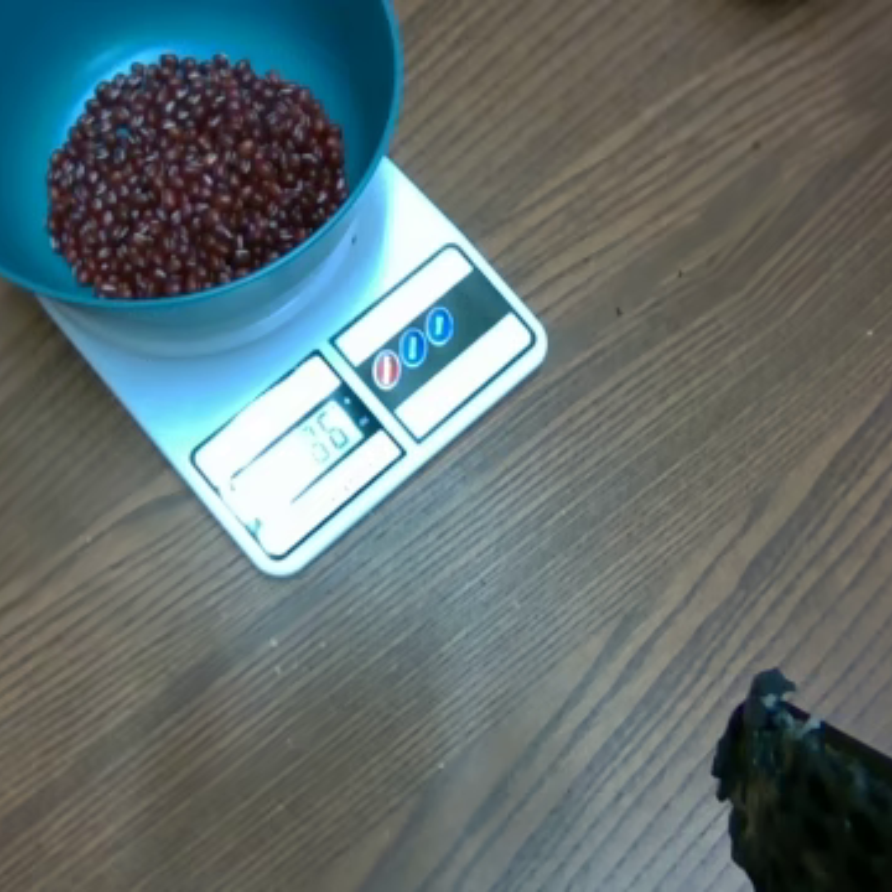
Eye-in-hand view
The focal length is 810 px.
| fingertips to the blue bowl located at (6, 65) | 306 millimetres |
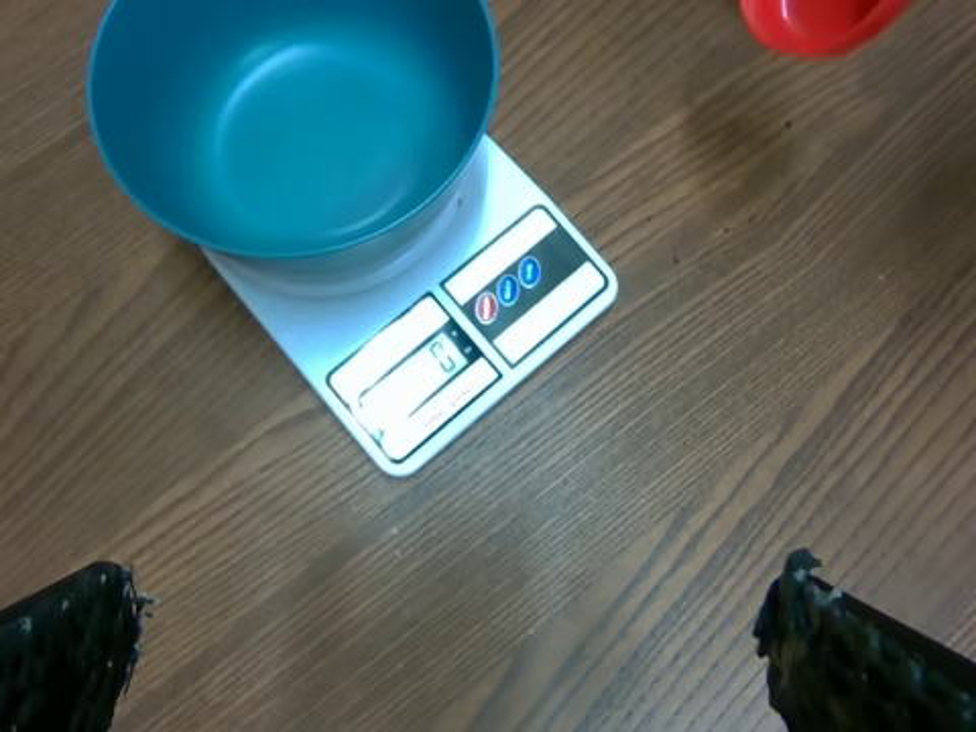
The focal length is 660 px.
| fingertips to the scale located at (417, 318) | 241 millimetres |
